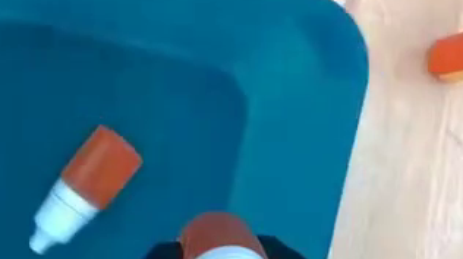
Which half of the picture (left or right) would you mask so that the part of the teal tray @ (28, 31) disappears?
left

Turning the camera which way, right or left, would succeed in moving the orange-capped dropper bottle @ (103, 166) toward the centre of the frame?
left

